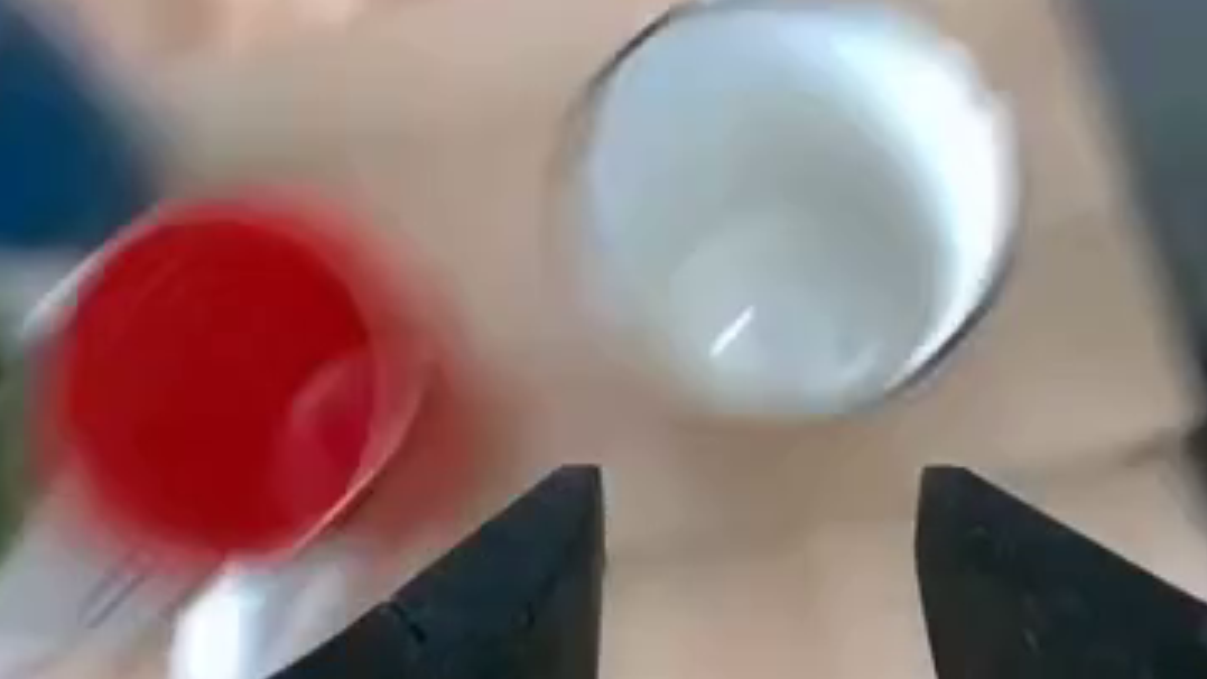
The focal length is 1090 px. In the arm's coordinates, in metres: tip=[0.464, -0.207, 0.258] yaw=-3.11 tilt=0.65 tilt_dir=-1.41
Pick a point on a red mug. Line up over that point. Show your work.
Red mug: at (240, 354)
Where the gripper would land: (791, 615)
Gap right in the image ≈ -0.129 m
Gap up in the image ≈ 0.057 m
Image right, in the arm's axes = (cos(yaw), sin(yaw)) = (cos(-3.11), sin(-3.11)) = (-1.000, -0.032)
Image up, in the arm's axes = (-sin(yaw), cos(yaw)) = (0.032, -1.000)
Move = gap right * image right + gap up * image up = -0.129 * (-1.000, -0.032) + 0.057 * (0.032, -1.000) = (0.131, -0.053) m
Target = tip + move = (0.464, -0.207) + (0.131, -0.053) = (0.595, -0.260) m
Distance to move = sqrt(0.131^2 + (-0.053)^2) = 0.141 m
Lined up before the move (within 0.02 m)? 0.141 >= 0.02, so no
